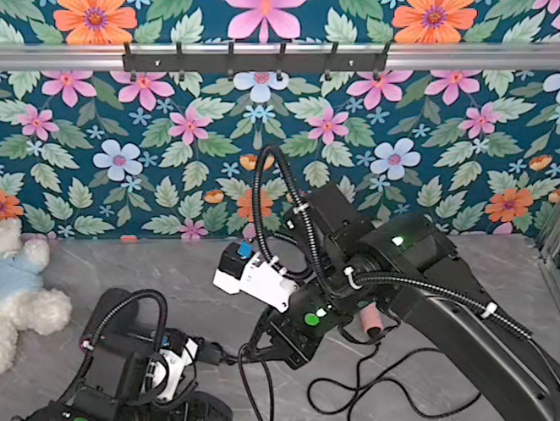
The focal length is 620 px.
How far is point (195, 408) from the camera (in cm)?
74.4
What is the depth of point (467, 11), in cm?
91.1
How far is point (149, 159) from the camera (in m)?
1.12
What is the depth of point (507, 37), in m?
0.94
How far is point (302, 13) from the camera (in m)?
0.91
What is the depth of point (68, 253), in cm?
121.2
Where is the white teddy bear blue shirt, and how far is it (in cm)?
(6, 290), 105.2 cm
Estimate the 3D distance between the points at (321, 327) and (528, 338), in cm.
21.0
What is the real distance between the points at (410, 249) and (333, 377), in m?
0.51
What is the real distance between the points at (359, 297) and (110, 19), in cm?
61.3
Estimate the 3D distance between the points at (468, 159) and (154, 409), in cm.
75.5
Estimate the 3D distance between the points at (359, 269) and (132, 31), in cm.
59.8
